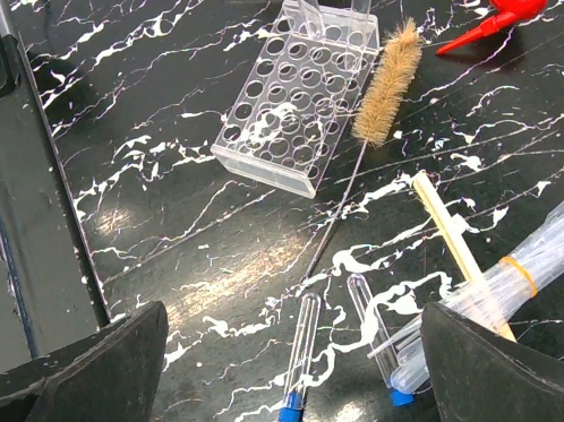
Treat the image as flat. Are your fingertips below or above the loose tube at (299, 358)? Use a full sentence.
In the image, the fingertips are above the loose tube at (299, 358).

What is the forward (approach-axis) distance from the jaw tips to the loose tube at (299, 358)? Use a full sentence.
Along the gripper's pointing direction, the loose tube at (299, 358) lies ahead of the fingertips by 57 mm.

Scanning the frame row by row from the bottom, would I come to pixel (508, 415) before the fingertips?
Yes.

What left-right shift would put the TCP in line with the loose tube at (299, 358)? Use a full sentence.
I need to move sideways to line up with the loose tube at (299, 358), and the move is 3 mm to the right.

